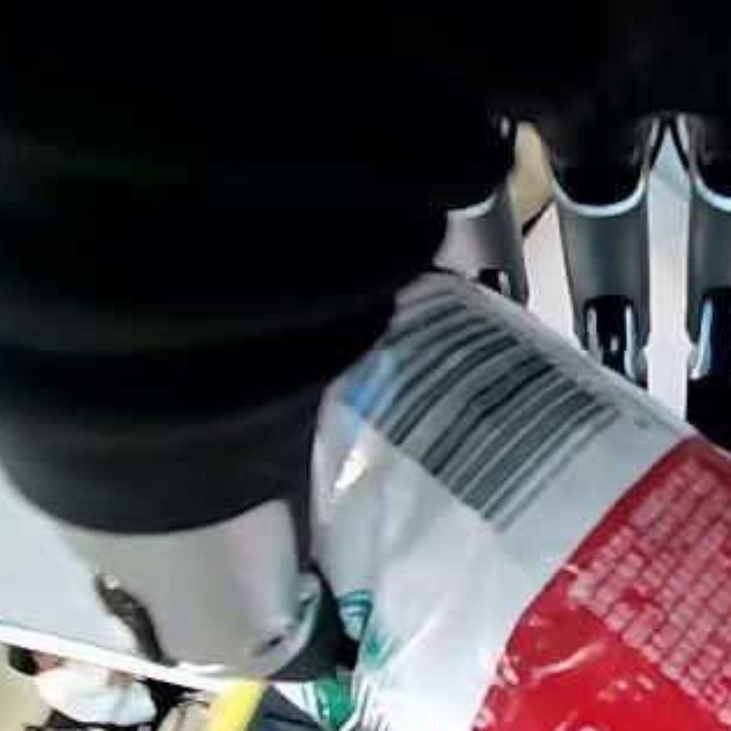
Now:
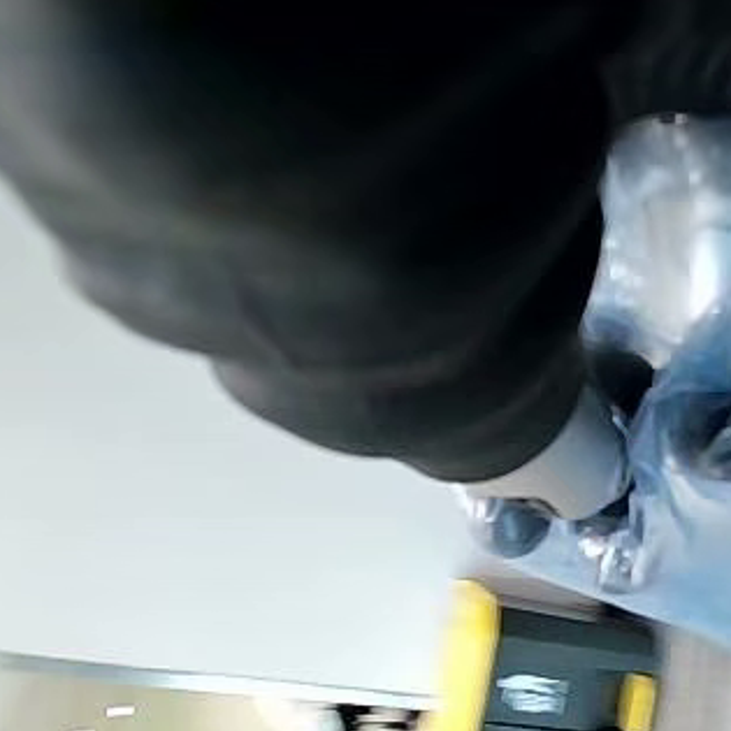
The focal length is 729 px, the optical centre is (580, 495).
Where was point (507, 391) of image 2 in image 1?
on the gripper
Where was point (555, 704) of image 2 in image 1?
hidden
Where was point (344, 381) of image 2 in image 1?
on the gripper
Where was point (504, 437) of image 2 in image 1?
on the gripper
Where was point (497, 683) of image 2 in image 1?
hidden
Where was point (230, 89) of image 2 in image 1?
on the gripper
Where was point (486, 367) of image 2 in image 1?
on the gripper
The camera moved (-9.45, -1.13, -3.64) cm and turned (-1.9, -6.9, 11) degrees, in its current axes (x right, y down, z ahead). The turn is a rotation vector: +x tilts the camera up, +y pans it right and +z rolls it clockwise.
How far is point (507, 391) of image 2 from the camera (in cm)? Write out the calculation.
In image 1: it moves with the camera, so can't triangulate
Depth ≈ 6.7 cm
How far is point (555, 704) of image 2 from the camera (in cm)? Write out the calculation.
In image 1: hidden, so can't triangulate
Depth ≈ 127.7 cm
